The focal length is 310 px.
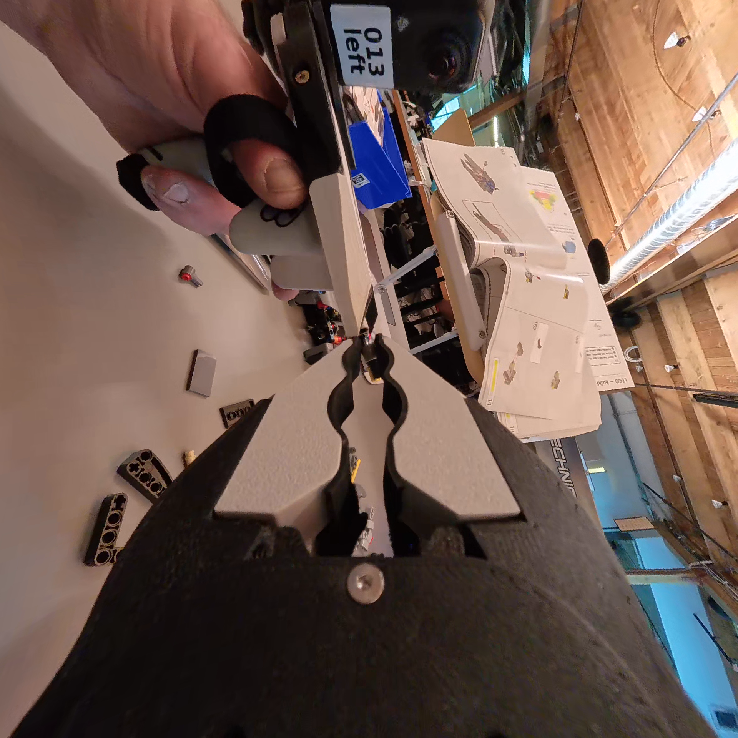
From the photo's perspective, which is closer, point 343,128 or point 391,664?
point 391,664

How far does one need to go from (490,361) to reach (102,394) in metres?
0.37

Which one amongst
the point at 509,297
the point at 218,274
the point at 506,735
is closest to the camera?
the point at 506,735

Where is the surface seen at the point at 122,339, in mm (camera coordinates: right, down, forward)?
(-144, -17, 182)

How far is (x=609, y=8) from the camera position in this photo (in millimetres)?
3895

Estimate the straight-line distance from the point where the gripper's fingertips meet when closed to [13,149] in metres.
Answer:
0.21

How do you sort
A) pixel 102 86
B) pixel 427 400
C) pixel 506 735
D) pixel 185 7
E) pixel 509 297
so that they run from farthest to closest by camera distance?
pixel 509 297 > pixel 102 86 > pixel 185 7 > pixel 427 400 > pixel 506 735

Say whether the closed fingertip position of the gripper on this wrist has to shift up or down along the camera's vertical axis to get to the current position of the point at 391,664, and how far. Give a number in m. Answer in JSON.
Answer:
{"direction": "down", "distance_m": 0.054}

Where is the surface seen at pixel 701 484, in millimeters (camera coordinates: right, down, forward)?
(5243, 1820, 4880)

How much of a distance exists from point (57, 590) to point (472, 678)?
0.18 meters

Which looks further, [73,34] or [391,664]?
[73,34]

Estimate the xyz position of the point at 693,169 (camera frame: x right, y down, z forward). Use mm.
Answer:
(3510, -2159, 3348)

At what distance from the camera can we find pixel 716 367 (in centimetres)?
406.6

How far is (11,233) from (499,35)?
6.98m

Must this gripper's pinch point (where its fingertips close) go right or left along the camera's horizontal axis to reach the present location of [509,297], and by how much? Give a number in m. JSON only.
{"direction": "right", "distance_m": 0.174}

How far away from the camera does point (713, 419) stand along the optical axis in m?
4.25

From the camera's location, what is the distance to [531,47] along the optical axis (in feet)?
16.17

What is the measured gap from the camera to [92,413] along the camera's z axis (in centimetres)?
15.9

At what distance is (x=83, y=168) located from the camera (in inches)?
7.33

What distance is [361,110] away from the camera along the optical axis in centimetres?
59.2

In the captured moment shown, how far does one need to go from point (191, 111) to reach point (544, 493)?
195 mm

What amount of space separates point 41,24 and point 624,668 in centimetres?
26.4

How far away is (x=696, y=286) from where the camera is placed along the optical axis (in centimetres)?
413.7

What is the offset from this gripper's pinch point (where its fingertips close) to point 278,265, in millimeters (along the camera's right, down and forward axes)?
(-55, -47, 33)

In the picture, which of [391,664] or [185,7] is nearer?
[391,664]

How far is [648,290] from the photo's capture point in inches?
162.16

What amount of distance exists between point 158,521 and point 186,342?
185mm
